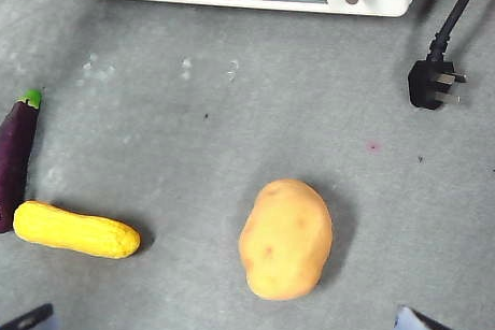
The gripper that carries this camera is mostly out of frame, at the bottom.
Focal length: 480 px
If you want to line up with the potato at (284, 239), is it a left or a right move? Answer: From what I can see, right.
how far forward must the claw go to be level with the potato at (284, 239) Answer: 19.3 centimeters in the pointing direction.
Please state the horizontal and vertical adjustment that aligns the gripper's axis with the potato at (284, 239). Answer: It's 4.0 centimeters right and 5.9 centimeters down.
